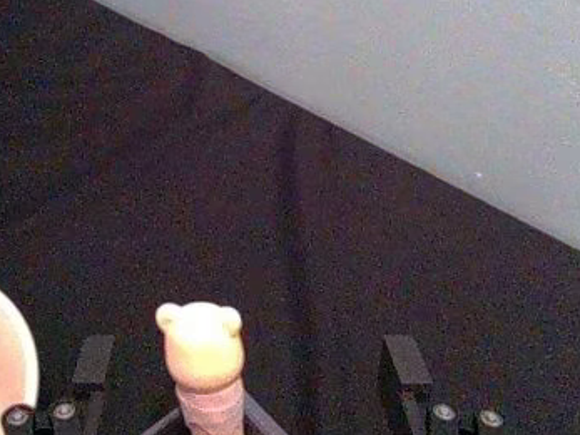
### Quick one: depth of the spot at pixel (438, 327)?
about 36.2 centimetres

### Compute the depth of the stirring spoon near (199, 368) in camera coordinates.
about 15.6 centimetres

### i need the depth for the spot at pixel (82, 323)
about 34.2 centimetres

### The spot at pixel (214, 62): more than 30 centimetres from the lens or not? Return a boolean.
true

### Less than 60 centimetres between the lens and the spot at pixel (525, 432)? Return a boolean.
true

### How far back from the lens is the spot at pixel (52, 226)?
about 39.0 centimetres

